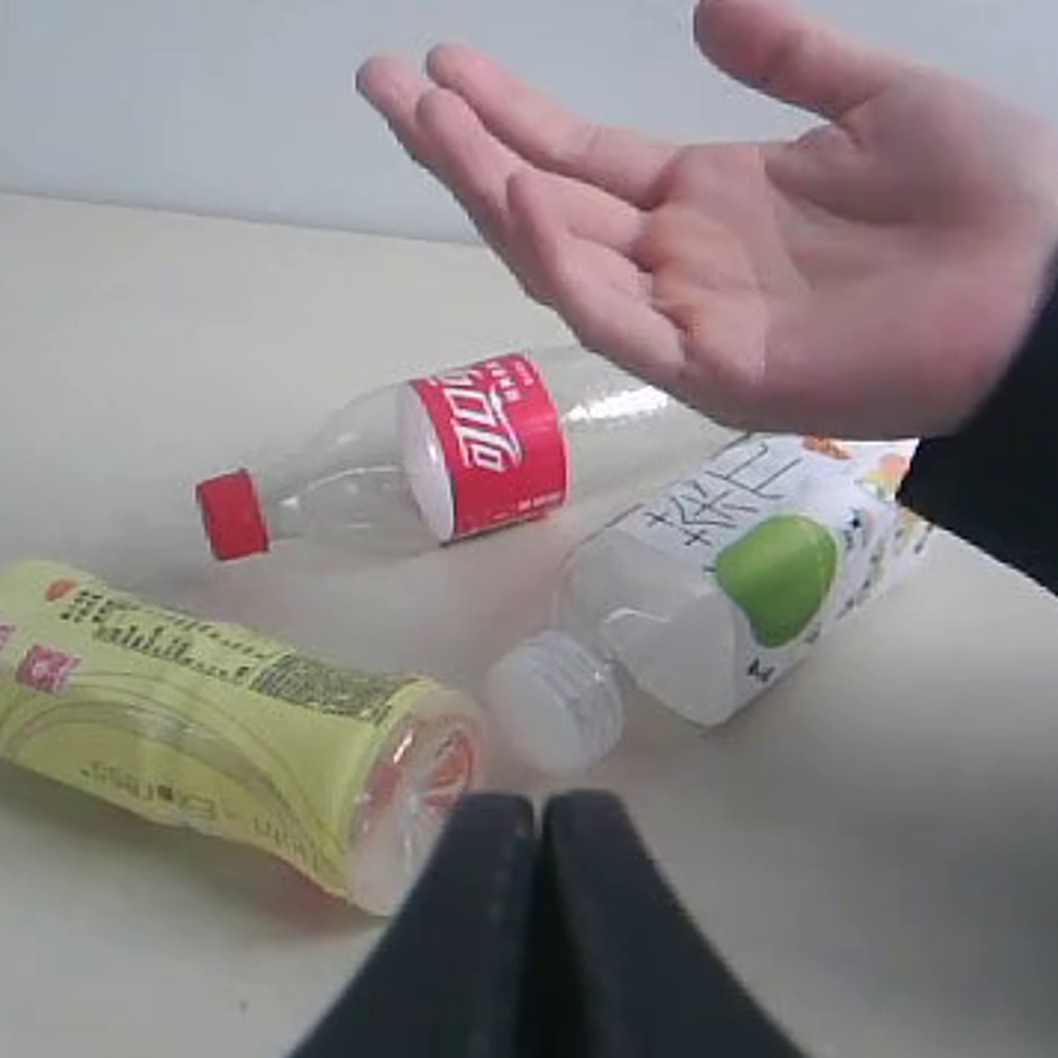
### width of the red label seen at column 490, row 410 (metres)?
0.046 meters

